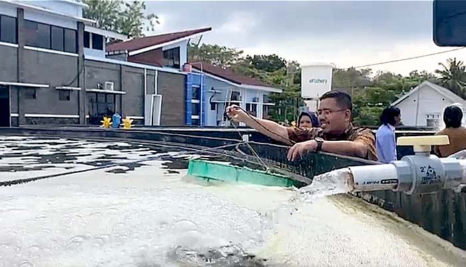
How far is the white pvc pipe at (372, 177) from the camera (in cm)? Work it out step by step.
Opposite edges: (347, 179), (398, 176)
Physical span ≈ 20.2 cm
Span in the image = √((398 − 347)² + (179 − 176)²) = 51 px
Focal length ≈ 560 px
Distance = focal length × physical span / span in the image = 560 × 20.2 / 51 = 221.8 cm
